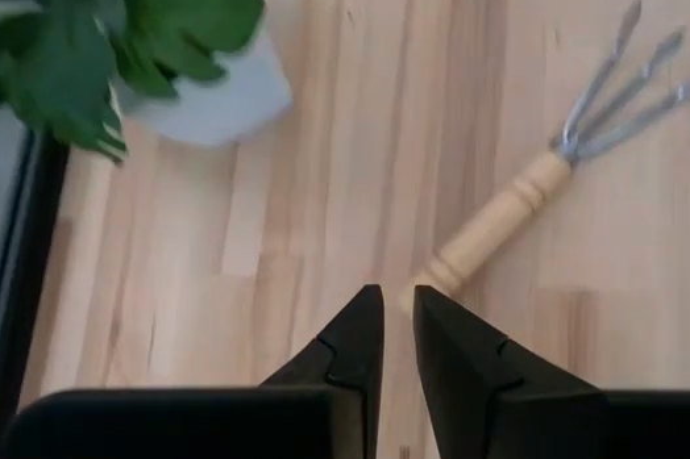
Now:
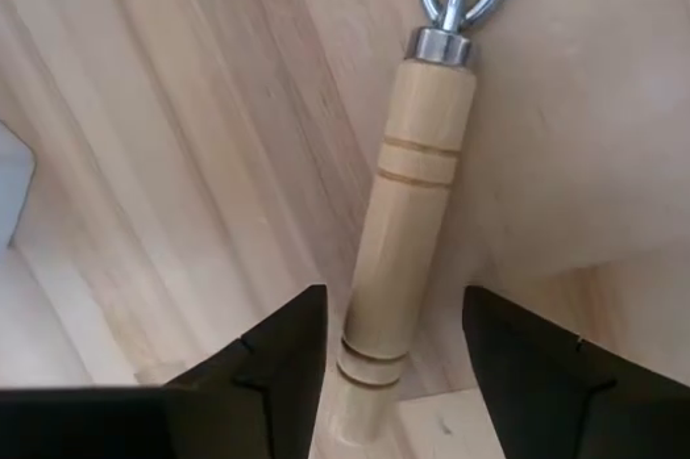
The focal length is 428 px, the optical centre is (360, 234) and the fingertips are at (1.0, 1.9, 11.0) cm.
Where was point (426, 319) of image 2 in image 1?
[483, 274]
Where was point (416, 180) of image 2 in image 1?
[524, 198]
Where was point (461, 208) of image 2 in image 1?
[531, 228]
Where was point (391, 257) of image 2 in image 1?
[489, 227]
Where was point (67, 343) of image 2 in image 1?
[223, 221]
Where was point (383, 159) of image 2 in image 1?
[516, 181]
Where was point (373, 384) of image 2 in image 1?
[441, 280]
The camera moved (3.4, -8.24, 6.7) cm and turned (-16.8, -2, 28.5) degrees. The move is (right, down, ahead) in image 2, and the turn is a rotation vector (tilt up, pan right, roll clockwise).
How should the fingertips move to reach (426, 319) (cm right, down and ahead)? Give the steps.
Match in image 1: (483, 274)
Lens distortion: small
Without the rotation = (483, 274) rotated by (16.8, 2, -28.5) degrees = (476, 81)
Shift in y = 81 - 319 = -238 px
Pixels from centre = 81 - 234 = -153 px
Depth = (focal length * move down - pixels from centre * move ahead) / shift = (428 * (-8.24) - (-153) * 6.7) / (-238) = (-3526.72 - (-1025.1)) / (-238) = -2501.62 / (-238) = 10.5 cm
Right of the camera = (x - centre x) * depth / focal length = (426 - 360) * 10.5 / 428 = 1.6 cm
Down from the camera = (y - centre y) * depth / focal length = (319 - 234) * 10.5 / 428 = 2.1 cm
Offset = (right, down, depth) - fingertips = (1.6, 2.1, 10.5) - (1.0, 1.9, 11.0) = (0.6, 0.2, -0.5) cm
Would the fingertips close on that exact spot? yes
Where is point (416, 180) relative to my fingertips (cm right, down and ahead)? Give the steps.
Match in image 1: (524, 198)
Lens distortion: small
Without the rotation = (524, 198) rotated by (16.8, 2, -28.5) degrees = (484, -21)
Shift in y = -21 - 180 = -201 px
Pixels from centre = -21 - 234 = -255 px
Depth = (focal length * move down - pixels from centre * move ahead) / shift = (428 * (-8.24) - (-255) * 6.7) / (-201) = (-3526.72 - (-1708.5)) / (-201) = -1818.22 / (-201) = 9.0 cm
Right of the camera = (x - centre x) * depth / focal length = (416 - 360) * 9.0 / 428 = 1.2 cm
Down from the camera = (y - centre y) * depth / focal length = (180 - 234) * 9.0 / 428 = -1.1 cm
Offset = (right, down, depth) - fingertips = (1.2, -1.1, 9.0) - (1.0, 1.9, 11.0) = (0.2, -3.0, -2.0) cm
Would the fingertips close on that exact spot? no
